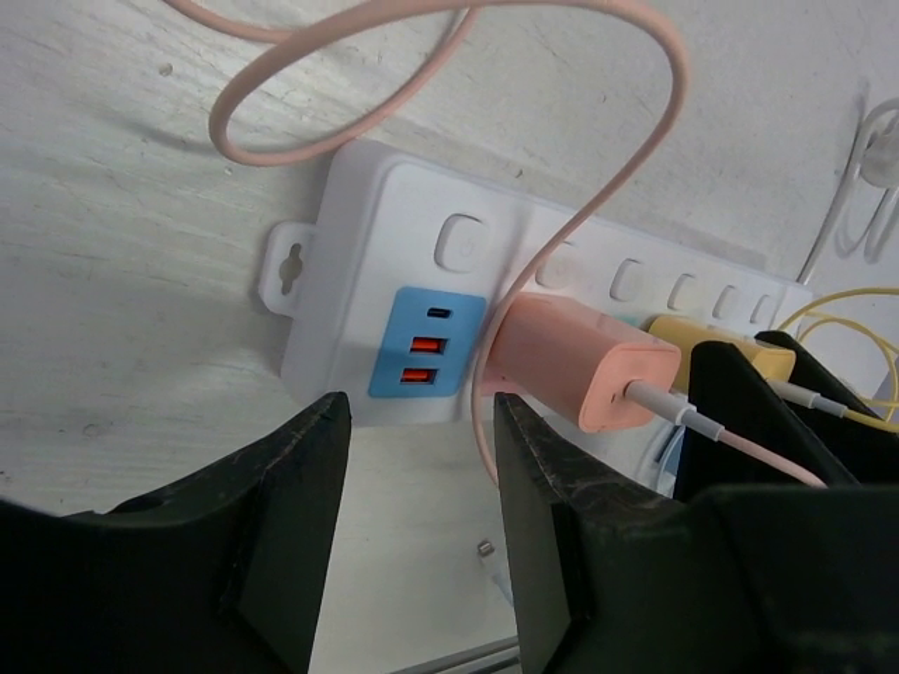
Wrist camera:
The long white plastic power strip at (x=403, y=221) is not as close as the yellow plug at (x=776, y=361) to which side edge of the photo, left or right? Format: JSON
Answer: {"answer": "right"}
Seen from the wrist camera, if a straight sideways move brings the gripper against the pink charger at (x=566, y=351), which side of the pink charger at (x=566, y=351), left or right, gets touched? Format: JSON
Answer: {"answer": "left"}
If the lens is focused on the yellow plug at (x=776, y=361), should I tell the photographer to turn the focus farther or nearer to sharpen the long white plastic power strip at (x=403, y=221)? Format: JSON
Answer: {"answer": "nearer"}
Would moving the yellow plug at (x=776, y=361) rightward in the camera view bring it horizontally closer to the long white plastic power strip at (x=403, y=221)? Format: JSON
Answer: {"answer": "no"}
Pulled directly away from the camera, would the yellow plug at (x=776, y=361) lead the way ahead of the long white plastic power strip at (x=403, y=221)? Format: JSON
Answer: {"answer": "yes"}
